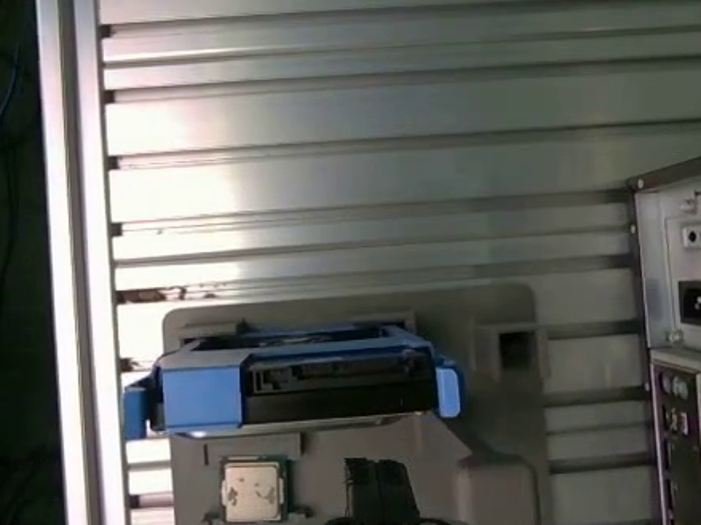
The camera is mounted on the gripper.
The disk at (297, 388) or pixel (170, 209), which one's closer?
disk at (297, 388)
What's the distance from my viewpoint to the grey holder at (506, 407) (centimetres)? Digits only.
37.5
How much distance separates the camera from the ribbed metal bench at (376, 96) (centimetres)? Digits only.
37.7
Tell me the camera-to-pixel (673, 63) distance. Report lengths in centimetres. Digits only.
39.0
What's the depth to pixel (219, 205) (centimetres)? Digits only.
37.1
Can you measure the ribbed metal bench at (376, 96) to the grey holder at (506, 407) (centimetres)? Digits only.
20.0
